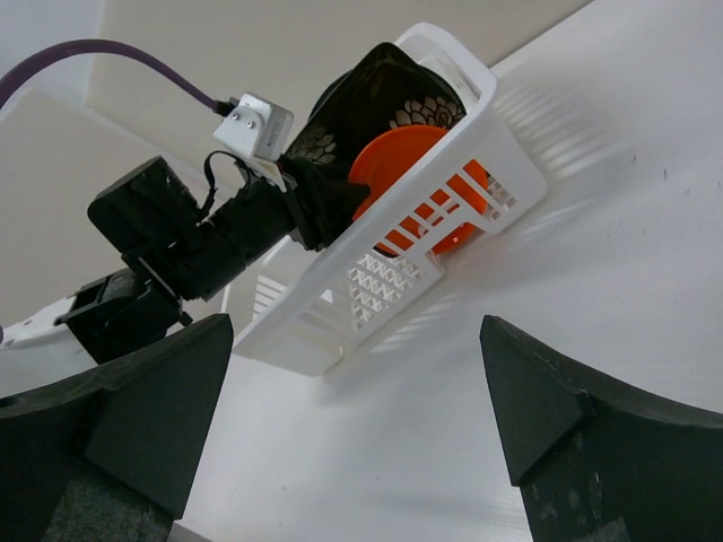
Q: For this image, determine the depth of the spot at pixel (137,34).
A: Approx. 74.5 centimeters
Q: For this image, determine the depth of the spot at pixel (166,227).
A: Approx. 36.0 centimeters
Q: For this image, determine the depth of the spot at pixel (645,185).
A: Approx. 37.0 centimeters
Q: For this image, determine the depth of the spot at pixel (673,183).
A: Approx. 35.2 centimeters
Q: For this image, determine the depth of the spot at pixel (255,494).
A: Approx. 57.4 centimeters
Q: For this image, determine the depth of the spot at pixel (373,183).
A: Approx. 47.2 centimeters
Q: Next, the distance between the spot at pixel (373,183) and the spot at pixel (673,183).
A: Approx. 27.0 centimeters
